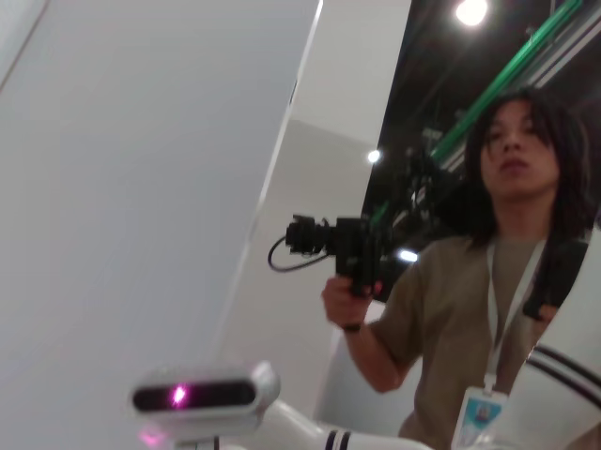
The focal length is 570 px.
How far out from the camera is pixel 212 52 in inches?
35.41

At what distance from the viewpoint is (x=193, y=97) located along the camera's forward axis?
2.837 ft

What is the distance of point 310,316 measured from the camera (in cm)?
186.9

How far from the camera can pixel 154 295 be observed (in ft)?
2.488

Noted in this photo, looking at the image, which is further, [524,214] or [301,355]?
[301,355]

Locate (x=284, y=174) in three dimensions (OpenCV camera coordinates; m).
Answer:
(-0.037, -0.192, 2.060)

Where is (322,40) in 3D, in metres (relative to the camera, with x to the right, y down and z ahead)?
(0.114, -0.758, 2.320)

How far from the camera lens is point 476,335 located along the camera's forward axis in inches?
38.57

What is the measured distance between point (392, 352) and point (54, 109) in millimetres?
747

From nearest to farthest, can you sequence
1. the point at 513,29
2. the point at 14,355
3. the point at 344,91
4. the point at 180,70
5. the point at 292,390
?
1. the point at 14,355
2. the point at 180,70
3. the point at 292,390
4. the point at 344,91
5. the point at 513,29

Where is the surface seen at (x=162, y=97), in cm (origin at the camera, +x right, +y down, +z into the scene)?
(-19.5, -19.4, 85.5)

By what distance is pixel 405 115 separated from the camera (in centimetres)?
453.9

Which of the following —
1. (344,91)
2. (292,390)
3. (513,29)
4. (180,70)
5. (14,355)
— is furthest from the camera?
(513,29)

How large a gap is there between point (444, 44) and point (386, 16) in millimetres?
1776

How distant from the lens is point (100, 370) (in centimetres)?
71.7

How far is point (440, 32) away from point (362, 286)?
11.505 feet

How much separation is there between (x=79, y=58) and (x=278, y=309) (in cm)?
116.3

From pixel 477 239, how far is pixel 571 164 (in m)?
0.211

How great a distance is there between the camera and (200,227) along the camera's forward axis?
799mm

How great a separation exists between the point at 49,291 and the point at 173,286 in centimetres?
15.4

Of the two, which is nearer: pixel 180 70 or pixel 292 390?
pixel 180 70

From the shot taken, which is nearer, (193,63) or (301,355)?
(193,63)

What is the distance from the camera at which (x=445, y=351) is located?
1011 mm
